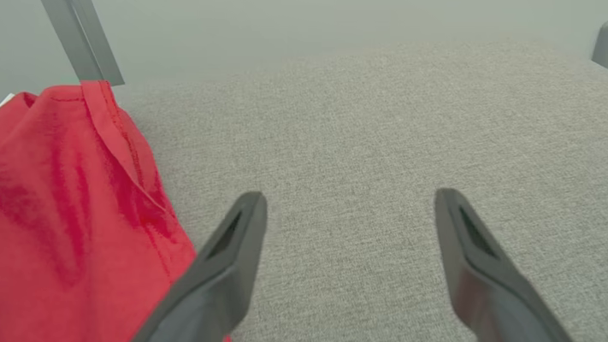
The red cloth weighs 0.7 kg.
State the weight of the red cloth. 0.7 kg
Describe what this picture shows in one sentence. Two grey gripper fingers reach over a textured grey surface, with a piece of red cloth bunched up on the left.
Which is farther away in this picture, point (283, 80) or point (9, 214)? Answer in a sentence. It's point (283, 80).
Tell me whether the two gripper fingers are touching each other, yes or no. No, they're apart
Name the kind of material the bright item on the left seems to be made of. Fabric
